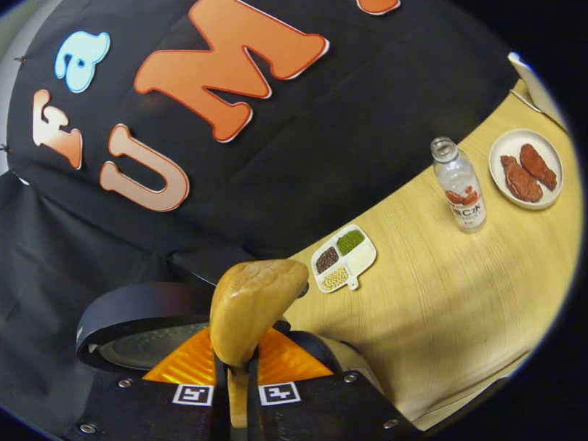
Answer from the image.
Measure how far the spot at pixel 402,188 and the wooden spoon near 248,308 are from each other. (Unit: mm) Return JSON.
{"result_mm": 576}
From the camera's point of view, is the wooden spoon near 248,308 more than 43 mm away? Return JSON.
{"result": true}
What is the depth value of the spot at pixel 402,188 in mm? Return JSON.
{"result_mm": 556}
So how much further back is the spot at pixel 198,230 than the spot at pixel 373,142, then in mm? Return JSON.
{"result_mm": 210}
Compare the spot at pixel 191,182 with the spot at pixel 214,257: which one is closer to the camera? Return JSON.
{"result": "spot at pixel 191,182"}
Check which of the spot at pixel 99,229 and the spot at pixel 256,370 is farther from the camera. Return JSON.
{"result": "spot at pixel 99,229"}
